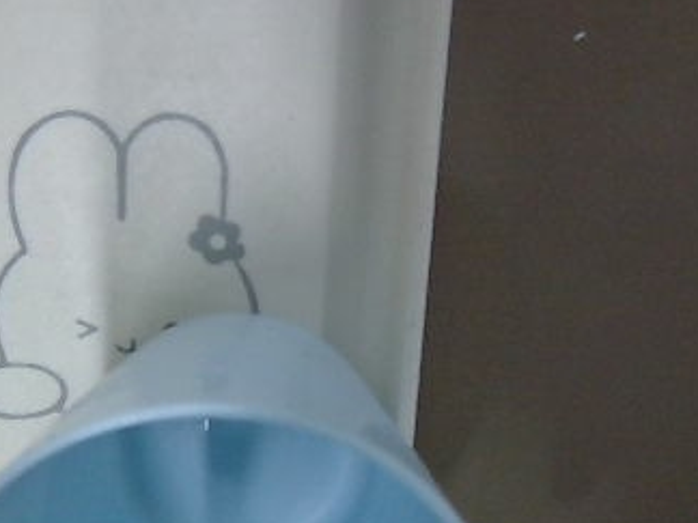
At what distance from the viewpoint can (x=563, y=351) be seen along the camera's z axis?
0.207 m

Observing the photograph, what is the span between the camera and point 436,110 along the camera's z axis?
0.624ft

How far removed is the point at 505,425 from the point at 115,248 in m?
0.088

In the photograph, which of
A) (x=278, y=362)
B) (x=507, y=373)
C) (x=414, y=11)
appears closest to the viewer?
(x=278, y=362)

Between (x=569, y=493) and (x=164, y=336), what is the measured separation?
9.3 cm

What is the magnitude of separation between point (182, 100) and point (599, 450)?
0.113 meters

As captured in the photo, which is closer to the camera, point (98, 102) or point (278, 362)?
point (278, 362)

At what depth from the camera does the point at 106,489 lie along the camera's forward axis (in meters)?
0.193

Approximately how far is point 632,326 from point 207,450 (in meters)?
0.091

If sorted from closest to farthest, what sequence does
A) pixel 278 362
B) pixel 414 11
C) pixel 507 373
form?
1. pixel 278 362
2. pixel 414 11
3. pixel 507 373

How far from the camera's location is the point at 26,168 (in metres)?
0.191

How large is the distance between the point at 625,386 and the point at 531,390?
20 mm

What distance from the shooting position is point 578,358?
20.8cm

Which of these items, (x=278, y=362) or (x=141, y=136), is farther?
(x=141, y=136)

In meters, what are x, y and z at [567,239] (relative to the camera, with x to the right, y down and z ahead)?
(0.044, -0.004, 0.202)

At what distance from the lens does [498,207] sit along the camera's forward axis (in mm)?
200

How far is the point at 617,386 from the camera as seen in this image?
0.687 feet

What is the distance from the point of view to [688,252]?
0.204 m

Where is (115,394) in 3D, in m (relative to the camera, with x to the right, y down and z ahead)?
(-0.034, 0.019, 0.143)

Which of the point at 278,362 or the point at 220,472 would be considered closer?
the point at 278,362

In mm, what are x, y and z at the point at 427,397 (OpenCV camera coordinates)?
(16, 28, 208)

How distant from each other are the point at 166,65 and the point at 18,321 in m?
0.059

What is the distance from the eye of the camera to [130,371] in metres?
0.172
